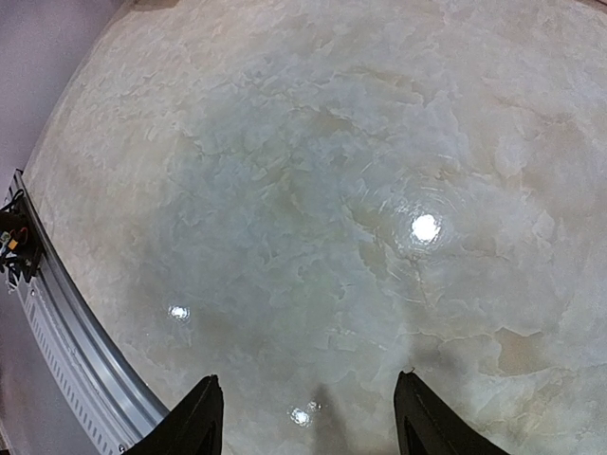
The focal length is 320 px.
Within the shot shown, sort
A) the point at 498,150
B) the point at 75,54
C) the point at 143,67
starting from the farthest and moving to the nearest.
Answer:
the point at 75,54 > the point at 143,67 > the point at 498,150

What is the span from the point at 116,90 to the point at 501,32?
1.516 ft

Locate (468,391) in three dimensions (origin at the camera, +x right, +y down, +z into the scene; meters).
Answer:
(0.098, 0.099, 0.159)

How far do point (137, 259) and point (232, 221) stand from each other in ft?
0.375

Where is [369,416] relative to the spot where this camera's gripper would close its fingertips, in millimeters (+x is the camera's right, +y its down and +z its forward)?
(39, 67, 84)

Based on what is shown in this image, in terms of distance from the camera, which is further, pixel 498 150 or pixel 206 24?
pixel 206 24

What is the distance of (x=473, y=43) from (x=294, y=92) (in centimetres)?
15.4

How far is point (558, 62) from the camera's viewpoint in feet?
0.571

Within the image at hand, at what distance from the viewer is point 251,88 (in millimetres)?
271

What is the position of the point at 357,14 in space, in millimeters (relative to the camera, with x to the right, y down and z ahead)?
(48, -193, 250)

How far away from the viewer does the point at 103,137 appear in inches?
13.98

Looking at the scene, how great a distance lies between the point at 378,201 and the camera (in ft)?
0.679

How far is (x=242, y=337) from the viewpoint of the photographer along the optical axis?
22.1cm

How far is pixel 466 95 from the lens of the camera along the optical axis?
0.198 m

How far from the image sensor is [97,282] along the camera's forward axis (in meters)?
0.297

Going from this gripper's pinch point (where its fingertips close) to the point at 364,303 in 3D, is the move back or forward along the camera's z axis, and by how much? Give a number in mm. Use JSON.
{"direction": "forward", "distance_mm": 102}

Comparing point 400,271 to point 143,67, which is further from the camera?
point 143,67

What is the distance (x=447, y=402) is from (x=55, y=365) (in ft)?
1.440

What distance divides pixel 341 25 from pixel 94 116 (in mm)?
365

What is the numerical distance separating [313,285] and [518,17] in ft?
0.913

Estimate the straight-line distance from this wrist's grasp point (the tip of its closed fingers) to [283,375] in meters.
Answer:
0.122

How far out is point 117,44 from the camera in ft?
1.392

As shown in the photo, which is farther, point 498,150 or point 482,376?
point 498,150

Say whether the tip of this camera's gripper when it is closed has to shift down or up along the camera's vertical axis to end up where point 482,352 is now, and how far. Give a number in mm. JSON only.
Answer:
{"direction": "down", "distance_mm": 22}

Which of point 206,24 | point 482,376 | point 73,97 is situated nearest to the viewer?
point 482,376

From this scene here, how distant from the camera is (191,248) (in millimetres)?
255

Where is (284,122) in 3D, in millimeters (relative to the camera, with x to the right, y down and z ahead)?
(-17, -82, 249)
